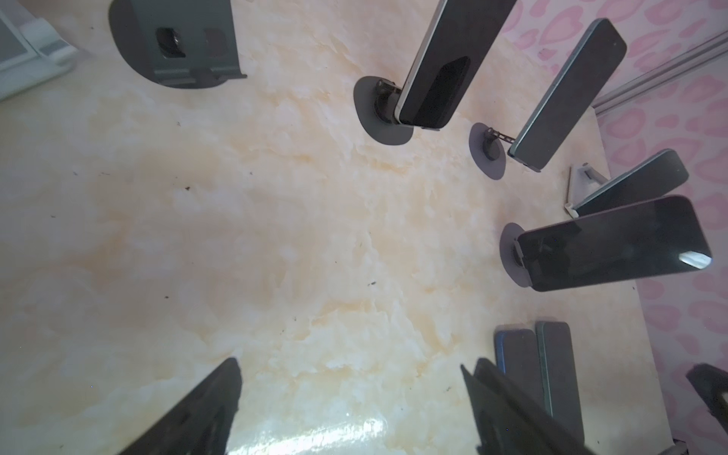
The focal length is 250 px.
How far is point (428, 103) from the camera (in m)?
0.244
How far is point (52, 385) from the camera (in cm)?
13.9
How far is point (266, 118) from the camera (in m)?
0.231
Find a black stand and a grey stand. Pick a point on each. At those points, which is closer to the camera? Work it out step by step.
Black stand: at (377, 92), depth ≈ 30.1 cm
Grey stand: at (516, 272), depth ≈ 35.8 cm
Comparison: 30.1 < 35.8
Closer to the camera: black stand
